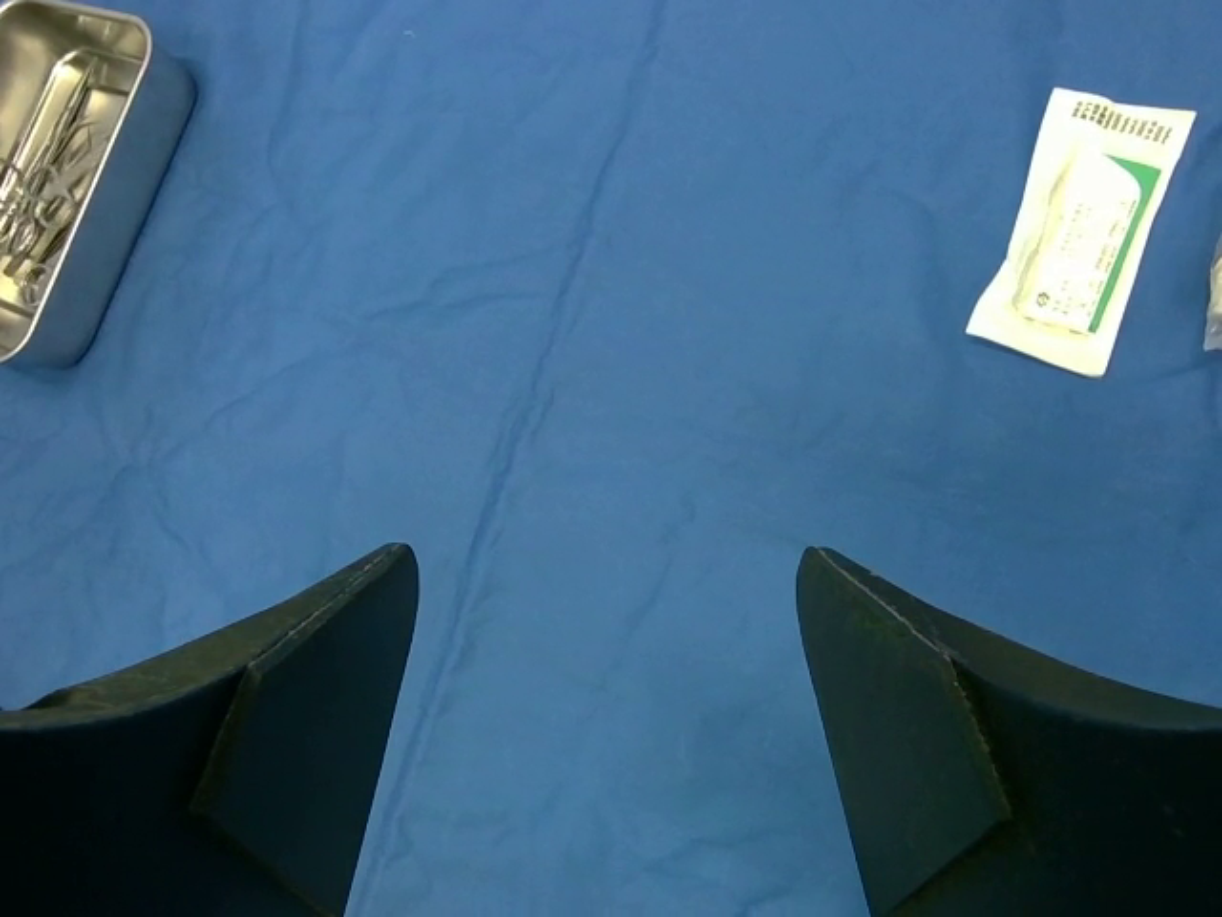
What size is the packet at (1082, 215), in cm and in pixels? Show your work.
Actual span ≈ 12.5 cm
Opposite edges: (1033, 355), (1123, 103)
Span in the image = √((1123 - 1033)² + (355 - 103)²) = 268 px
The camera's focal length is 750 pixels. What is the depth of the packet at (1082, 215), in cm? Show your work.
Distance from the camera = focal length × actual span / span in the image = 750 × 12.5 / 268 = 35.0 cm
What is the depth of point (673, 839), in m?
0.344
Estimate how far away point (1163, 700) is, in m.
0.073
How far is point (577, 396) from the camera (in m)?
0.394
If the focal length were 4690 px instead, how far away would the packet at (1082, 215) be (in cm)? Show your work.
Distance from the camera = focal length × actual span / span in the image = 4690 × 12.5 / 268 = 218.8 cm
